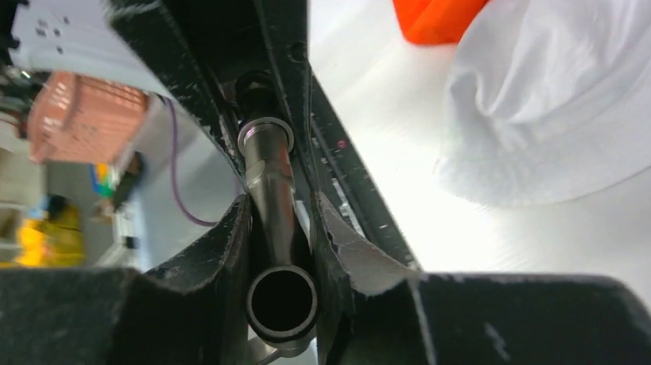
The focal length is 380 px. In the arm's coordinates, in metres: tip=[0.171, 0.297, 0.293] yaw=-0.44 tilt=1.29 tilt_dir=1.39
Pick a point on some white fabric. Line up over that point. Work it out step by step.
White fabric: pixel (551, 134)
Going straight down, the gripper lands at: (281, 199)
Gap right in the image ≈ 0.069 m
Gap up in the image ≈ 0.083 m
Image right, in the arm's axes = (cos(yaw), sin(yaw)) = (cos(-0.44), sin(-0.44)) = (0.905, -0.426)
Image up, in the arm's axes = (-sin(yaw), cos(yaw)) = (0.426, 0.905)
Move = gap right · image right + gap up · image up = 0.069 · (0.905, -0.426) + 0.083 · (0.426, 0.905) = (0.098, 0.046) m
Goal = tip + move = (0.171, 0.297) + (0.098, 0.046) = (0.269, 0.343) m
Distance to move = √(0.098² + 0.046²) = 0.108 m
Lined up before moving (within 0.02 m)? 0.108 ≥ 0.02, so no
